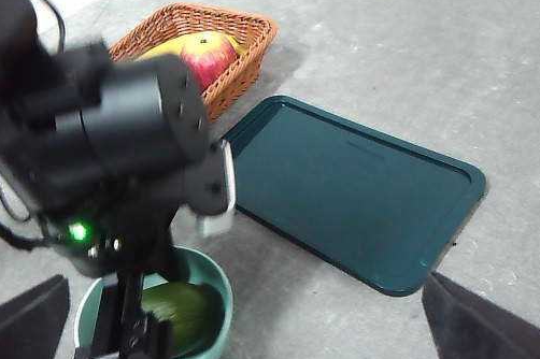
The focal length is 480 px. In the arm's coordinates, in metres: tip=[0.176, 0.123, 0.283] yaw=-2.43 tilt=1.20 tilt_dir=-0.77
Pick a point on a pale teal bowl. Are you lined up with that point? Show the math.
Pale teal bowl: at (222, 322)
Going straight down, the gripper lands: below the picture
Offset right in the picture ≈ -0.068 m
Offset up in the picture ≈ 0.126 m
Picture right, in the arm's axes = (cos(yaw), sin(yaw)) = (cos(-2.43), sin(-2.43)) = (-0.757, -0.653)
Picture up, in the arm's axes = (-sin(yaw), cos(yaw)) = (0.653, -0.757)
Move = offset right × picture right + offset up × picture up = -0.068 × (-0.757, -0.653) + 0.126 × (0.653, -0.757) = (0.134, -0.051) m
Target = tip + move = (0.176, 0.123) + (0.134, -0.051) = (0.310, 0.072) m
Length of the move = √(0.134² + (-0.051)²) = 0.143 m
Lined up (within 0.02 m)? 0.143 ≥ 0.02, so no
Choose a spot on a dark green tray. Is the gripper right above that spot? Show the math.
Dark green tray: at (356, 190)
Going straight down, the gripper lands: below the picture
Offset right in the picture ≈ 0.056 m
Offset up in the picture ≈ 0.266 m
Picture right, in the arm's axes = (cos(yaw), sin(yaw)) = (cos(-2.43), sin(-2.43)) = (-0.757, -0.653)
Picture up, in the arm's axes = (-sin(yaw), cos(yaw)) = (0.653, -0.757)
Move = offset right × picture right + offset up × picture up = 0.056 × (-0.757, -0.653) + 0.266 × (0.653, -0.757) = (0.131, -0.238) m
Target = tip + move = (0.176, 0.123) + (0.131, -0.238) = (0.307, -0.115) m
Length of the move = √(0.131² + (-0.238)²) = 0.272 m
Lined up (within 0.02 m)? 0.272 ≥ 0.02, so no
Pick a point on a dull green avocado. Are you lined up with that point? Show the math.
Dull green avocado: at (182, 313)
Going straight down, the gripper lands: below the picture
Offset right in the picture ≈ -0.091 m
Offset up in the picture ≈ 0.119 m
Picture right, in the arm's axes = (cos(yaw), sin(yaw)) = (cos(-2.43), sin(-2.43)) = (-0.757, -0.653)
Picture up, in the arm's axes = (-sin(yaw), cos(yaw)) = (0.653, -0.757)
Move = offset right × picture right + offset up × picture up = -0.091 × (-0.757, -0.653) + 0.119 × (0.653, -0.757) = (0.147, -0.031) m
Target = tip + move = (0.176, 0.123) + (0.147, -0.031) = (0.323, 0.092) m
Length of the move = √(0.147² + (-0.031)²) = 0.150 m
Lined up (within 0.02 m)? 0.150 ≥ 0.02, so no
